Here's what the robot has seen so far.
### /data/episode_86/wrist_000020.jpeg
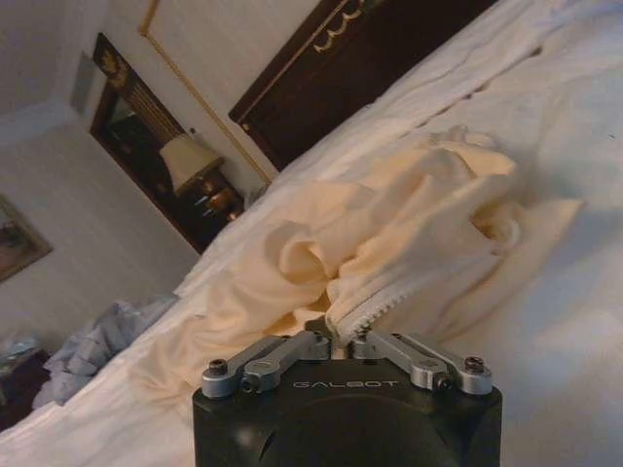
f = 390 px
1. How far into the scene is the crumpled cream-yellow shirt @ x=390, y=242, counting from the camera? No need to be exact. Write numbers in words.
two hundred thirty-nine millimetres
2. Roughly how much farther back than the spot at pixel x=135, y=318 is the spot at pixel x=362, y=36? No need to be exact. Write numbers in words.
seven hundred eleven millimetres
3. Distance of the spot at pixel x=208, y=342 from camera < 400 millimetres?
yes
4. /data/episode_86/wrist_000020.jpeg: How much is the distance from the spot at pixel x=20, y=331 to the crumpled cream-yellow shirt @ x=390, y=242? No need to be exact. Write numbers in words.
three thousand six hundred twenty-four millimetres
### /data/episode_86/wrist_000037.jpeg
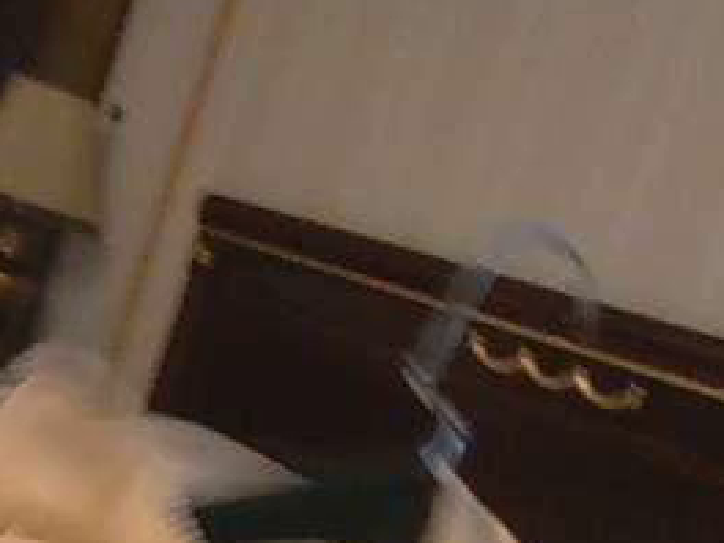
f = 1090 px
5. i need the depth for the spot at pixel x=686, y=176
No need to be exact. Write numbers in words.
two thousand eighty-five millimetres
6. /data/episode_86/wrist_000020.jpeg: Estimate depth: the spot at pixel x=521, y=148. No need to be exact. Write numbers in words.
three hundred sixty-six millimetres
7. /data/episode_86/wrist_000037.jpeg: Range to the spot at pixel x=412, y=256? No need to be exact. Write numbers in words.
two thousand two hundred eighty-eight millimetres
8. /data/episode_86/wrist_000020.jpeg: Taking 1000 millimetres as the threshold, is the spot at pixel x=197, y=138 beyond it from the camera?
yes
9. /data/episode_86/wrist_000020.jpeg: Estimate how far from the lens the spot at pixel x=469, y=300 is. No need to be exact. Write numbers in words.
two hundred thirteen millimetres
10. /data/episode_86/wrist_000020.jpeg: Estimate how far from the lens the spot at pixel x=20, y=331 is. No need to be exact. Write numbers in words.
two thousand nine hundred thirty-seven millimetres
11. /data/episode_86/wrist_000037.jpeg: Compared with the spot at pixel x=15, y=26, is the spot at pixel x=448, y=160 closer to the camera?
yes
